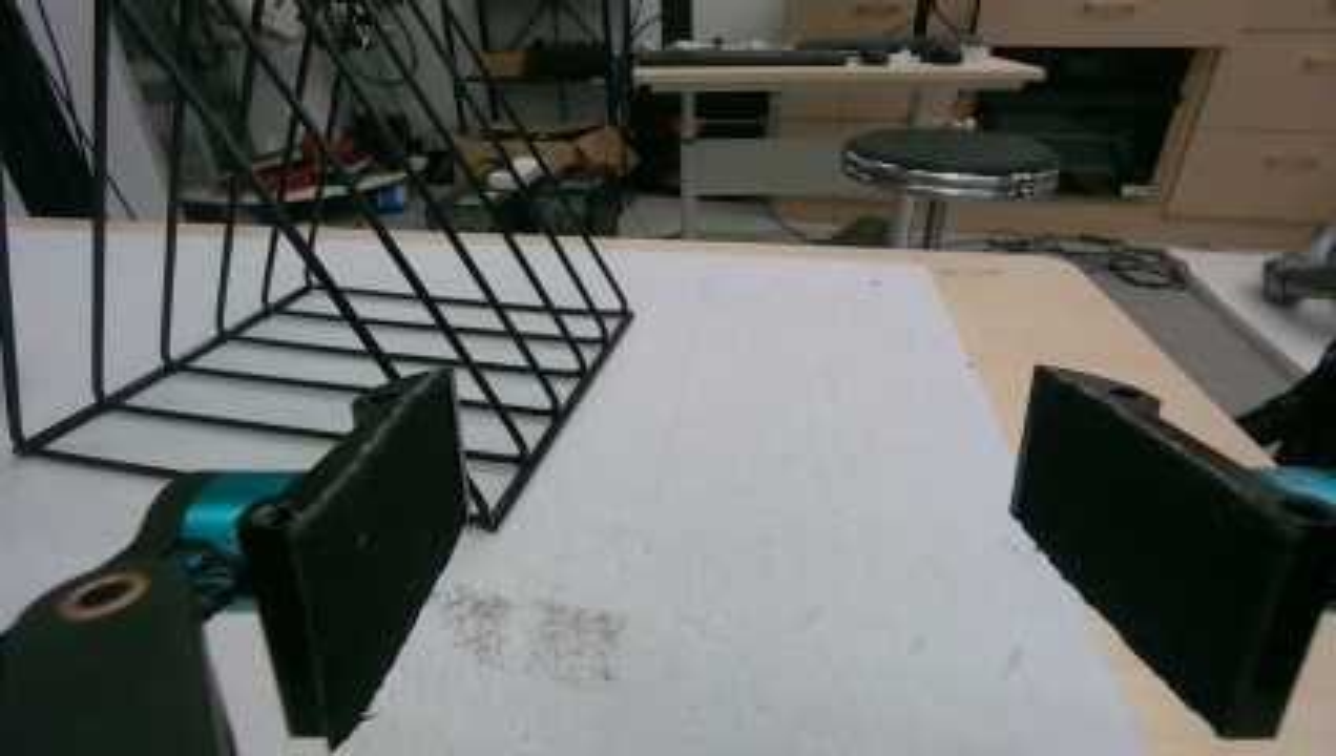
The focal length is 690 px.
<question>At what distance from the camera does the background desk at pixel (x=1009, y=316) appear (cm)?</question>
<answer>In this image, the depth of the background desk at pixel (x=1009, y=316) is roughly 39.0 cm.</answer>
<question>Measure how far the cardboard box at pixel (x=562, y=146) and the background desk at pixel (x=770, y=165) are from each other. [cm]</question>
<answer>The distance from the cardboard box at pixel (x=562, y=146) to the background desk at pixel (x=770, y=165) is 101.3 cm.</answer>
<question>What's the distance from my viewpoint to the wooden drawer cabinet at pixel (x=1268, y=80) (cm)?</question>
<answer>The camera depth at the wooden drawer cabinet at pixel (x=1268, y=80) is 201.6 cm.</answer>
